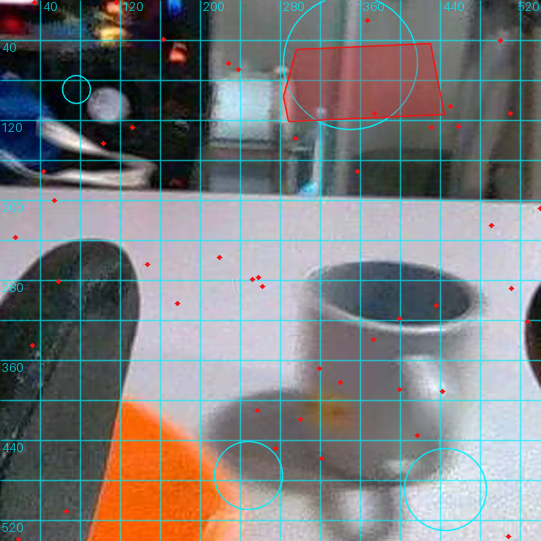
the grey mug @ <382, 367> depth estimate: 29.9 cm
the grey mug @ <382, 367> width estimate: 7.4 cm
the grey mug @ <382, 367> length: 10.7 cm
